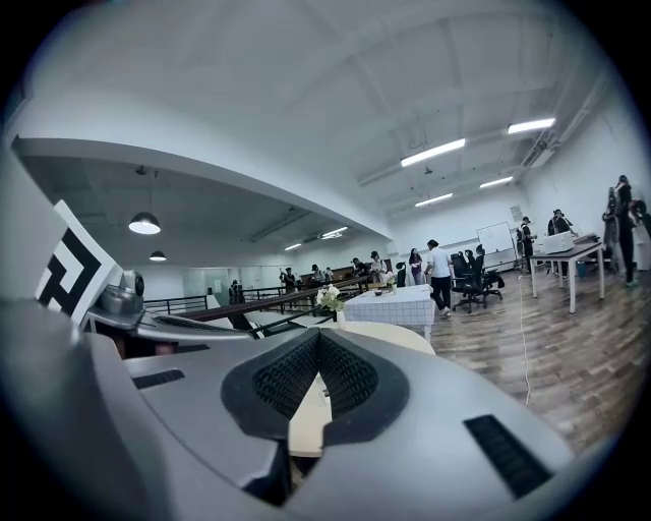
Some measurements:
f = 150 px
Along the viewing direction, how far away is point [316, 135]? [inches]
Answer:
Depth: 89.5 in.
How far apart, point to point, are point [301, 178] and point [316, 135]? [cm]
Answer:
Roughly 110.9 cm.
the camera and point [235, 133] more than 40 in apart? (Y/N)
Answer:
Y
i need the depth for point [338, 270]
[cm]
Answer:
The camera is 583.5 cm from point [338, 270].
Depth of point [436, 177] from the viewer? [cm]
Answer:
Estimated at 364.4 cm.
